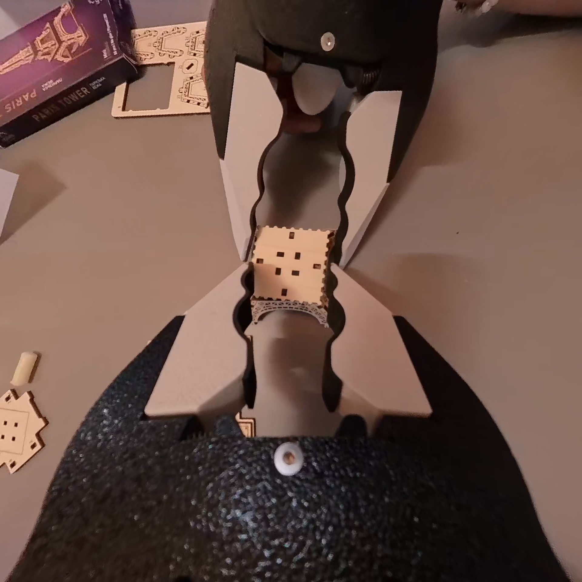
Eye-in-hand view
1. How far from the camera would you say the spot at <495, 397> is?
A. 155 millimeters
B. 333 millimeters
A
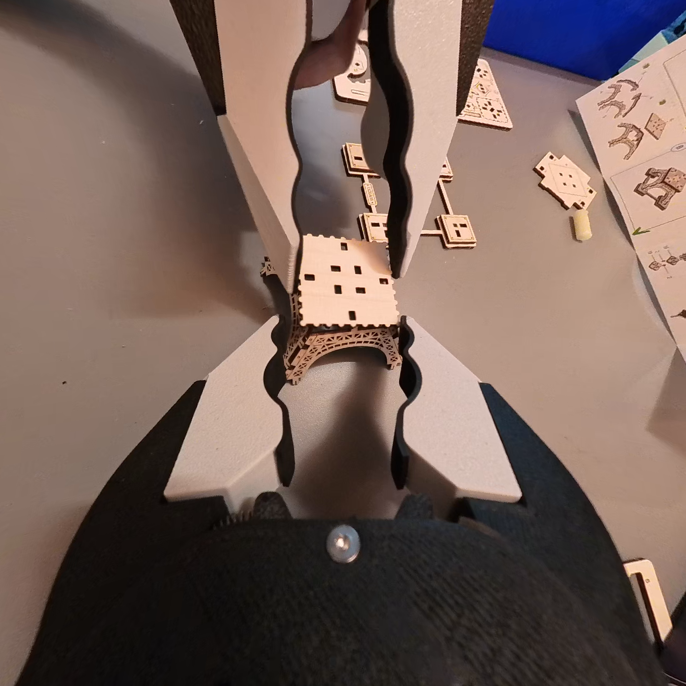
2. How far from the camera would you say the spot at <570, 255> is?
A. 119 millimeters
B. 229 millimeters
B
